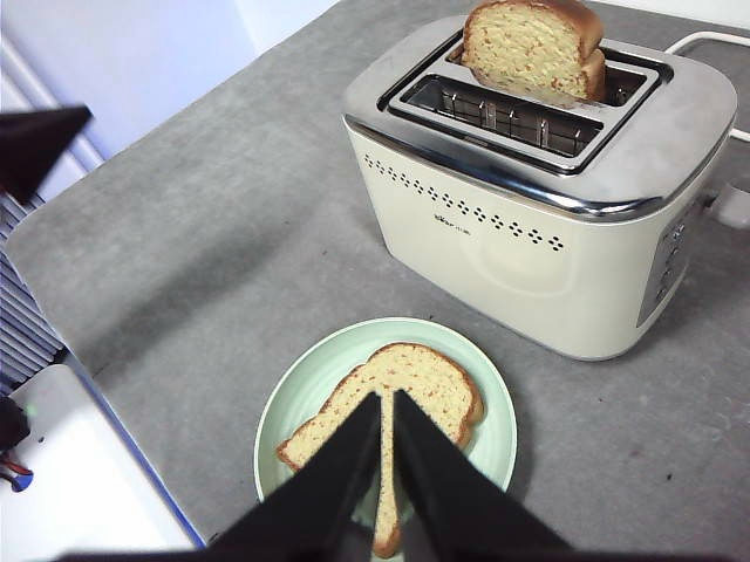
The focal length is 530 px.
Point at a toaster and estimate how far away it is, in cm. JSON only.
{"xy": [547, 210], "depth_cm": 30.1}
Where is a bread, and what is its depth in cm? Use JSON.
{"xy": [532, 47], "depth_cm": 36.1}
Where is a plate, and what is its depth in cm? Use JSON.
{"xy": [311, 379], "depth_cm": 45.5}
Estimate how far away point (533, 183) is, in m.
0.302
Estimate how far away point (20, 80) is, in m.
1.124
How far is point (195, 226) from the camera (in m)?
0.635
